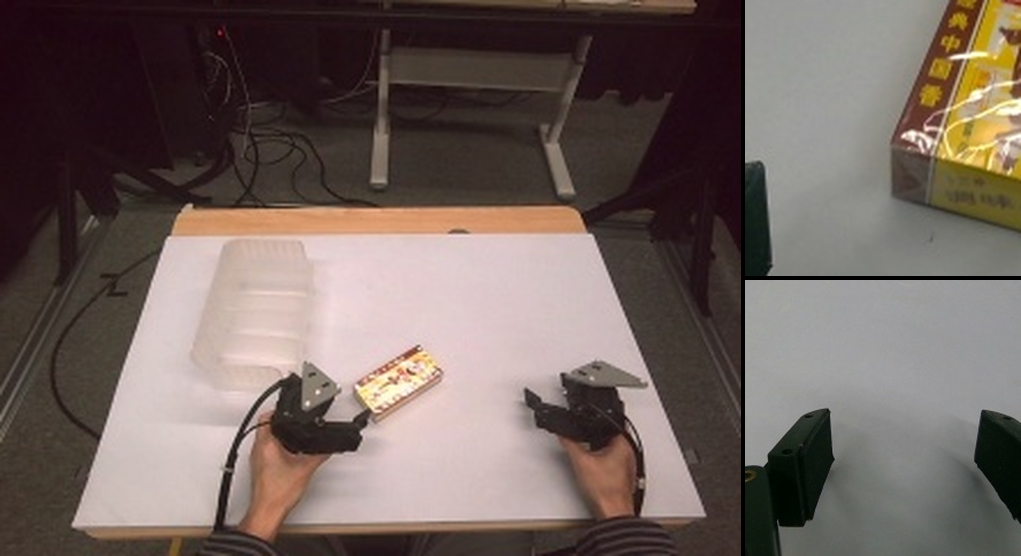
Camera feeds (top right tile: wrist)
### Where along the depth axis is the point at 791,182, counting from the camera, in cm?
About 14.8 centimeters.

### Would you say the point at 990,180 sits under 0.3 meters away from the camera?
Yes.

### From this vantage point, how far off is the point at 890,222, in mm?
About 140 millimeters.

